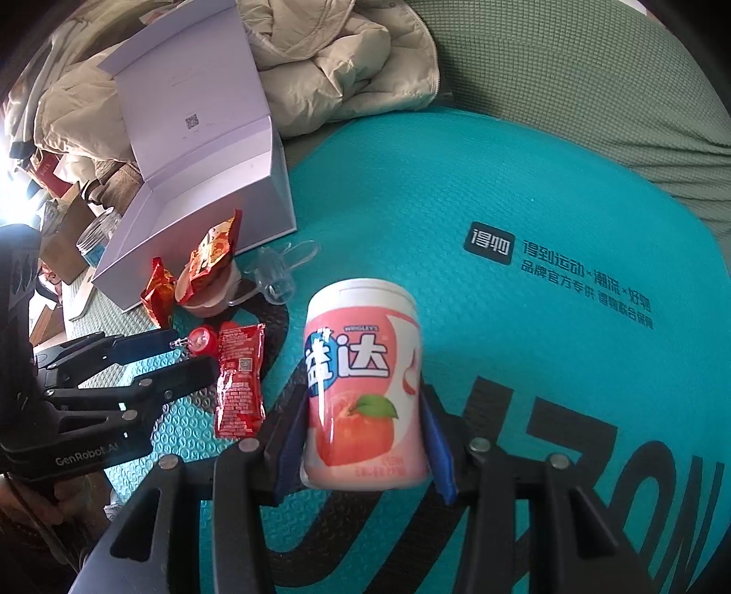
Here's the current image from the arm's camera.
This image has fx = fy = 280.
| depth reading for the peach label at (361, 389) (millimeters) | 94 |
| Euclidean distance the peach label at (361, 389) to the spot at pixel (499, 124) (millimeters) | 433 |
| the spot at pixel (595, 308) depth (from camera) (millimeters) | 157 |
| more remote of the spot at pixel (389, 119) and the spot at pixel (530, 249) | spot at pixel (389, 119) |
